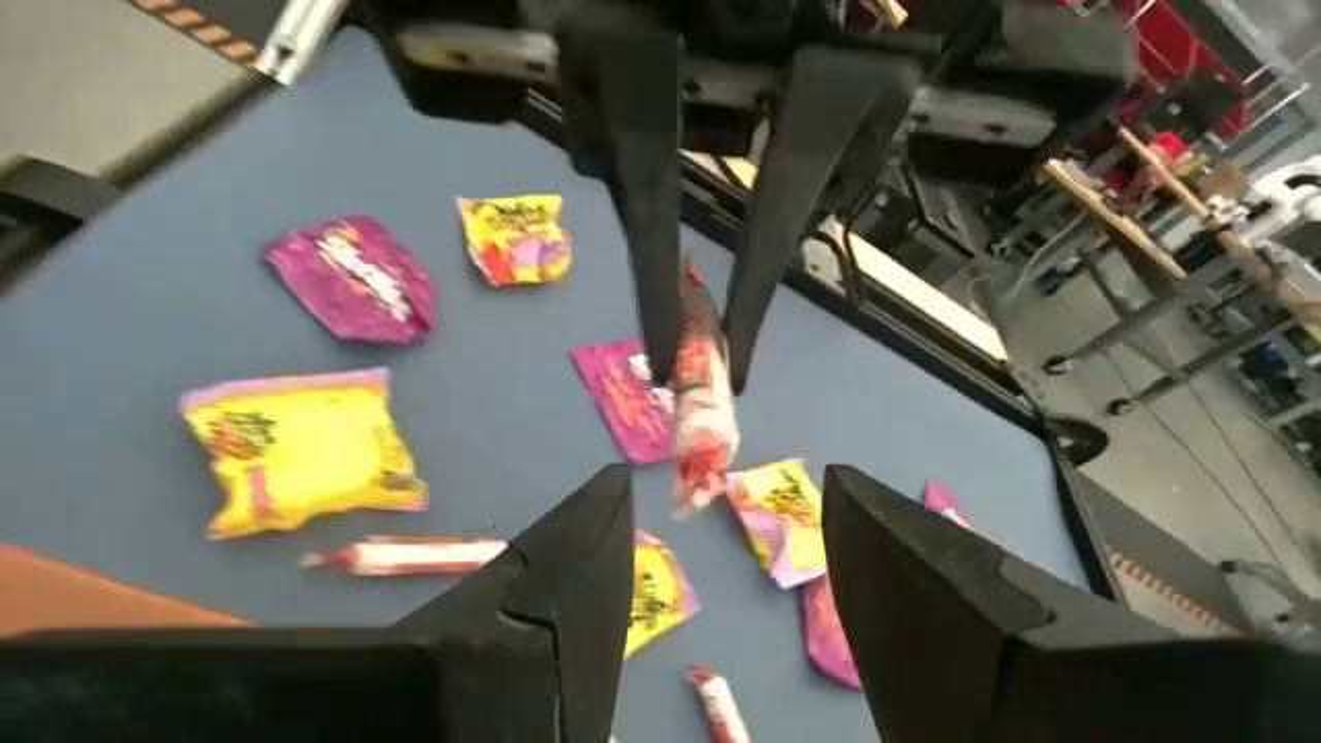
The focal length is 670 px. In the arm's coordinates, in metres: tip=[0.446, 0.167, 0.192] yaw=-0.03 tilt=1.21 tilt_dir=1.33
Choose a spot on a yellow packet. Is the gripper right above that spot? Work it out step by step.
Yellow packet: at (300, 440)
Going straight down, the gripper lands: below the picture
Offset right in the picture ≈ -0.080 m
Offset up in the picture ≈ 0.100 m
Picture right, in the arm's axes = (cos(yaw), sin(yaw)) = (cos(-0.03), sin(-0.03)) = (1.000, -0.030)
Picture up, in the arm's axes = (-sin(yaw), cos(yaw)) = (0.030, 1.000)
Move = offset right × picture right + offset up × picture up = -0.080 × (1.000, -0.030) + 0.100 × (0.030, 1.000) = (-0.077, 0.102) m
Target = tip + move = (0.446, 0.167) + (-0.077, 0.102) = (0.369, 0.269) m
Distance to move = √((-0.077)² + 0.102²) = 0.128 m
Lined up (within 0.02 m)? 0.128 ≥ 0.02, so no
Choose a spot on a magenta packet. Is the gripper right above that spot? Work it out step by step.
Magenta packet: at (360, 281)
Going straight down, the gripper lands: below the picture
Offset right in the picture ≈ -0.090 m
Offset up in the picture ≈ 0.204 m
Picture right, in the arm's axes = (cos(yaw), sin(yaw)) = (cos(-0.03), sin(-0.03)) = (1.000, -0.030)
Picture up, in the arm's axes = (-sin(yaw), cos(yaw)) = (0.030, 1.000)
Move = offset right × picture right + offset up × picture up = -0.090 × (1.000, -0.030) + 0.204 × (0.030, 1.000) = (-0.084, 0.207) m
Target = tip + move = (0.446, 0.167) + (-0.084, 0.207) = (0.362, 0.374) m
Distance to move = √((-0.084)² + 0.207²) = 0.223 m
Lined up (within 0.02 m)? 0.223 ≥ 0.02, so no
